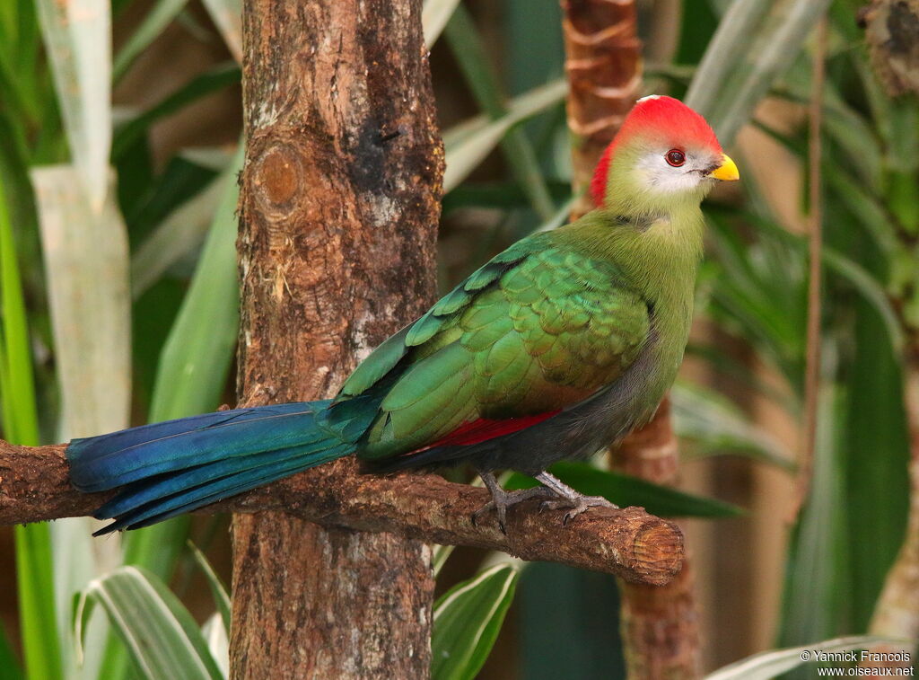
Operator: What's the depth to the spot at pixel (670, 205)? Round it. Spell it out.
Robot: Eighty-nine centimetres.
Operator: Is the spot at pixel (196, 359) in front of the spot at pixel (534, 323), as seen from the camera?
Robot: No.
Operator: What's the z-distance of the green bird seen at (481, 353) from the camera? Round it. Spell it out.
Robot: Seventy-nine centimetres.
Operator: Between the green bird seen at (481, 353) and the spot at pixel (196, 359), what's the distance? Round it. Spell it out.
Robot: Twenty-two centimetres.
Operator: Kindly provide the distance between the spot at pixel (534, 323) and the spot at pixel (670, 205). Round it. Spell it out.
Robot: Fourteen centimetres.
Operator: Report the depth value at the spot at pixel (103, 480). Round it. Spell it out.
Robot: Seventy-three centimetres.
